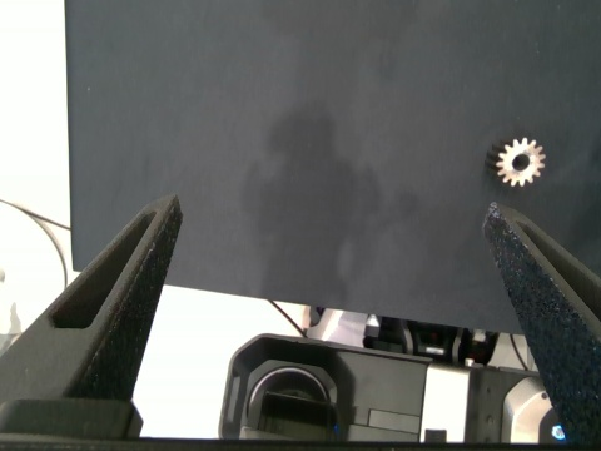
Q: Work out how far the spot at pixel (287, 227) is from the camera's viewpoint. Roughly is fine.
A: 16 inches from the camera.
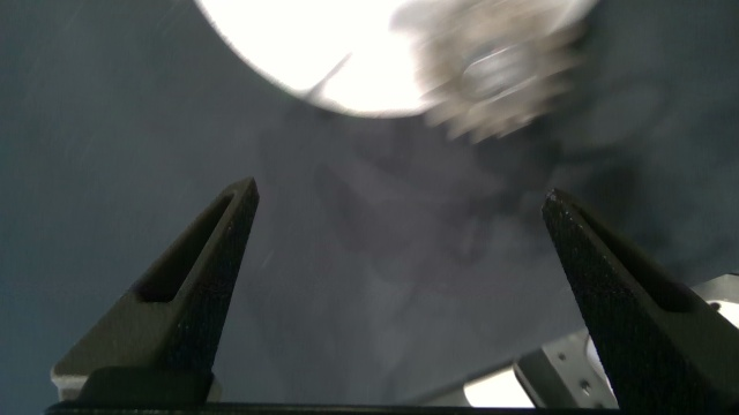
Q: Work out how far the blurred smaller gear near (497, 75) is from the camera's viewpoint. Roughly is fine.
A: 5 inches from the camera.
